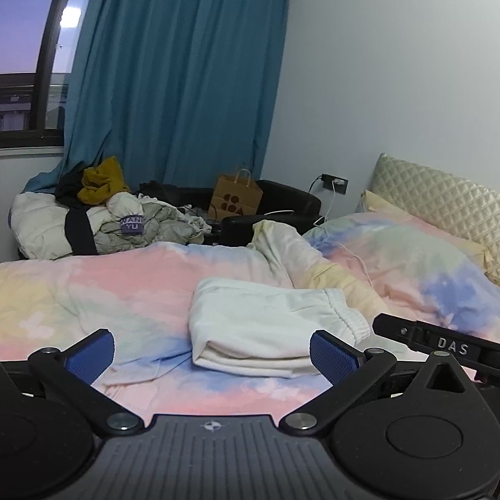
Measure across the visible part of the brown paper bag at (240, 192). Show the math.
Actual span ≈ 32.9 cm
Edges: (211, 198), (260, 189)
Apparent span = √((260 - 211)² + (198 - 189)²) = 50 px
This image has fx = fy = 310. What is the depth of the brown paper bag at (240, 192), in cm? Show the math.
Distance from the camera = focal length · actual span / apparent span = 310 · 32.9 / 50 = 204.0 cm
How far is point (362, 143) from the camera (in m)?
1.60
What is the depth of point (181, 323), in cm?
67.2
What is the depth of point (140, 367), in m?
0.51
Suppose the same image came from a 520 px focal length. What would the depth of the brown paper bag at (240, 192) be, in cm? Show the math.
Distance from the camera = focal length · actual span / apparent span = 520 · 32.9 / 50 = 342.2 cm
